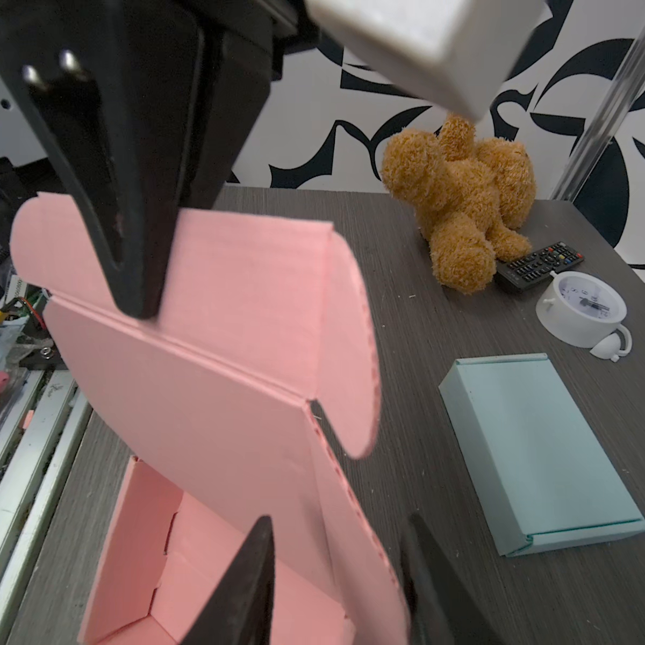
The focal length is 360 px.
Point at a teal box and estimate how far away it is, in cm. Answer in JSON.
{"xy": [554, 498], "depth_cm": 27.7}
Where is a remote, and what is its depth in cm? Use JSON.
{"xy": [519, 274], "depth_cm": 48.7}
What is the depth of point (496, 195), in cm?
52.1
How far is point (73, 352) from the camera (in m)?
0.151
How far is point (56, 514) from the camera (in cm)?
27.2
